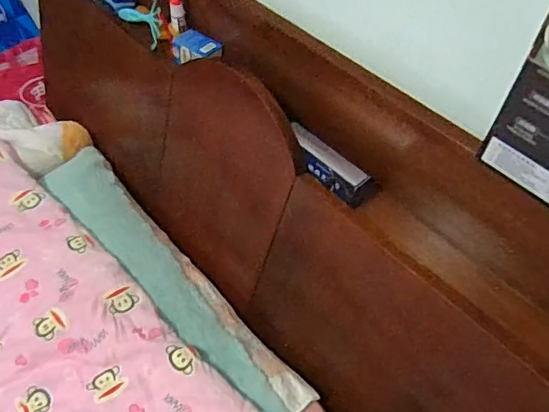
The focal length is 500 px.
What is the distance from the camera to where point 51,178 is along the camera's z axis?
97.2cm

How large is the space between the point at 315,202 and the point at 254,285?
0.840 ft

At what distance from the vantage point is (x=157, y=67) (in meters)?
0.85

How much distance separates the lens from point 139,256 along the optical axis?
87.8 centimetres

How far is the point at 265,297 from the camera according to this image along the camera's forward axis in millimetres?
885

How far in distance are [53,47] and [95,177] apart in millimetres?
405

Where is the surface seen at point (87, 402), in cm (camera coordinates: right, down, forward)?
(-27.2, 28.5, 71.5)

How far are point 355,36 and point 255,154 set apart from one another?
0.727 ft

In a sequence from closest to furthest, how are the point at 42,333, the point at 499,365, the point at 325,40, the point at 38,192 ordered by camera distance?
1. the point at 499,365
2. the point at 325,40
3. the point at 42,333
4. the point at 38,192

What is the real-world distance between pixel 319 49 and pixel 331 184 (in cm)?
18.5

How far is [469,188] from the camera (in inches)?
24.21

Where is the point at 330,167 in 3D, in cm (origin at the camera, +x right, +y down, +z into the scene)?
(7.4, -5.3, 67.5)

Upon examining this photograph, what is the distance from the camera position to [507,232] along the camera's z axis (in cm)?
62.0

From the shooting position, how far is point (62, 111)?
1.27m

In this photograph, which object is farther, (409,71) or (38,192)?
(38,192)

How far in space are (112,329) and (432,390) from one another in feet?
1.53

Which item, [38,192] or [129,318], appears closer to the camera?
[129,318]

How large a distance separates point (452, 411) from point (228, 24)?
0.65m

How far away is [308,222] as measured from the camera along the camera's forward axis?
0.73 metres

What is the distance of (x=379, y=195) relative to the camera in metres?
0.69

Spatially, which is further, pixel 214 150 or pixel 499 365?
pixel 214 150

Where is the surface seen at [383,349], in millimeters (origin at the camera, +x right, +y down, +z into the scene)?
(156, 207, 748)

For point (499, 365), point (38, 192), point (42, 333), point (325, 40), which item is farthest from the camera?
point (38, 192)
